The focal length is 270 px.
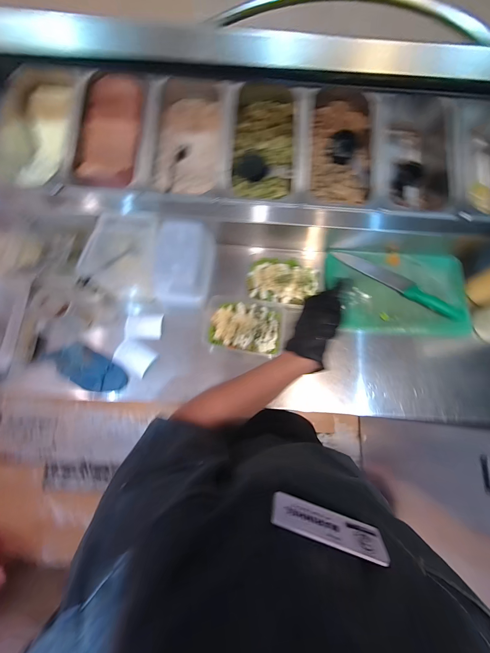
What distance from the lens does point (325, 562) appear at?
0.539 ft

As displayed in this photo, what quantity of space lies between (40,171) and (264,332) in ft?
2.210

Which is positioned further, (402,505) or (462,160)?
(402,505)

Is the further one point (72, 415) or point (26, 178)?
point (72, 415)

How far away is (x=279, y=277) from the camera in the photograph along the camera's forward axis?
1.922 feet

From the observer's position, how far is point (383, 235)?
24.43 inches

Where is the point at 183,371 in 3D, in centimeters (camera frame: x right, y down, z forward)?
(-13.3, 9.8, 58.0)

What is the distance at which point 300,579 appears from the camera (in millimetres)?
154

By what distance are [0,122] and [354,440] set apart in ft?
5.183

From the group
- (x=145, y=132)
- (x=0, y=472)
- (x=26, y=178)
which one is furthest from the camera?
(x=0, y=472)

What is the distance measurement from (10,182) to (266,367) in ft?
2.439

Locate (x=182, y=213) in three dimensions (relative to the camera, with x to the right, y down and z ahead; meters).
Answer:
(-0.134, -0.244, 0.576)

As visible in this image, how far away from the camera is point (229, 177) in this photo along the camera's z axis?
0.575 metres

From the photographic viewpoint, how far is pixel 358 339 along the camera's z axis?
59.6cm

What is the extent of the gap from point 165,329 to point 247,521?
0.478 meters

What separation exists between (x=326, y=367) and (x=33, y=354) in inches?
25.16

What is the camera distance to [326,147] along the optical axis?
612mm

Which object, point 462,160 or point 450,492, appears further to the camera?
point 450,492

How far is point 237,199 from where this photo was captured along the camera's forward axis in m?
0.577

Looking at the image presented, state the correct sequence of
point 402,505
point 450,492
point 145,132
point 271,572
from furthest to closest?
point 402,505, point 450,492, point 145,132, point 271,572

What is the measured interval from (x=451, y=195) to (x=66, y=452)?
1.632 m

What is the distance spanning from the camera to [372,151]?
23.29 inches

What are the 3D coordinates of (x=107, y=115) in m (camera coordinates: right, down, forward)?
(-0.307, -0.471, 0.594)
